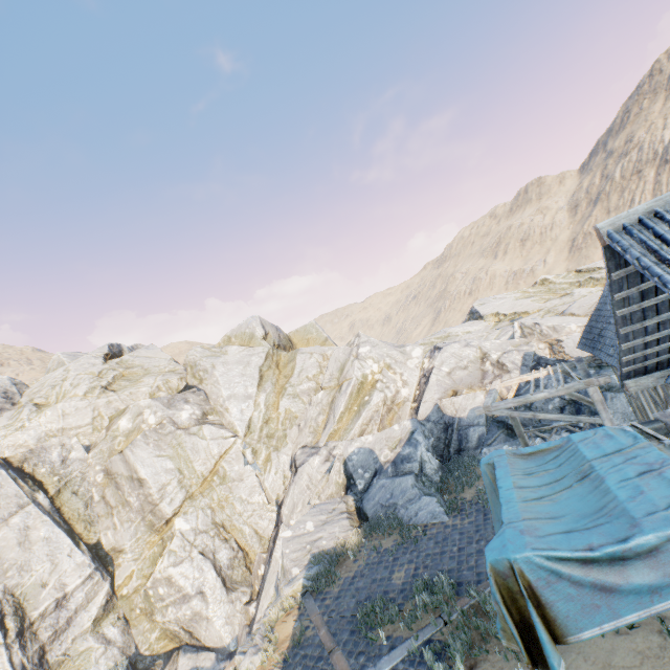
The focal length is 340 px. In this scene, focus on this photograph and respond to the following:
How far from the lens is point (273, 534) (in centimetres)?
1809

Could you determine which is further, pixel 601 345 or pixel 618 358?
pixel 601 345

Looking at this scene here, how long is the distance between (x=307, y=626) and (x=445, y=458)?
377 inches

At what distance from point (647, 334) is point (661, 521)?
11.8 ft

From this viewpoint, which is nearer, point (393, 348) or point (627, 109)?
point (393, 348)

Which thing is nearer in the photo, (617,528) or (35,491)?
(617,528)

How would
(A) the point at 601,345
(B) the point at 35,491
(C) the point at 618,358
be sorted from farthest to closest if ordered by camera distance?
1. (B) the point at 35,491
2. (A) the point at 601,345
3. (C) the point at 618,358

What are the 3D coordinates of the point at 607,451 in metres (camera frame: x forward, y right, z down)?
(5.33, 4.34, 1.86)

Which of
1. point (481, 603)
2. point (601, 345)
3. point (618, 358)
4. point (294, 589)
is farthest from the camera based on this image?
point (294, 589)

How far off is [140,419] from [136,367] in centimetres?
656

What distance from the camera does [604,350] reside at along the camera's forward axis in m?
9.25

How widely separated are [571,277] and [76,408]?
37000mm

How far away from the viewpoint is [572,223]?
244ft

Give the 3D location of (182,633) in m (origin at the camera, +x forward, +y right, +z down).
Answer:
(16.92, -7.69, 15.10)

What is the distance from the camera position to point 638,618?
3609 millimetres

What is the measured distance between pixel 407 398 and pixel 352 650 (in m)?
12.1

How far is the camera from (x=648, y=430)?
5.53m

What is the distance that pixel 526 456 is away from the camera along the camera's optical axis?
648 cm

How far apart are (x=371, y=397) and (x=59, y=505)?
19603 millimetres

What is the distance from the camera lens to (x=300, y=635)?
8.45m

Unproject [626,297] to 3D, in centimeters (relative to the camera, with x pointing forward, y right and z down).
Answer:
(543, 473, -60)

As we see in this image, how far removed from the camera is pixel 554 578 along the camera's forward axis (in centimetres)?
388

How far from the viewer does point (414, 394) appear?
18.8 metres
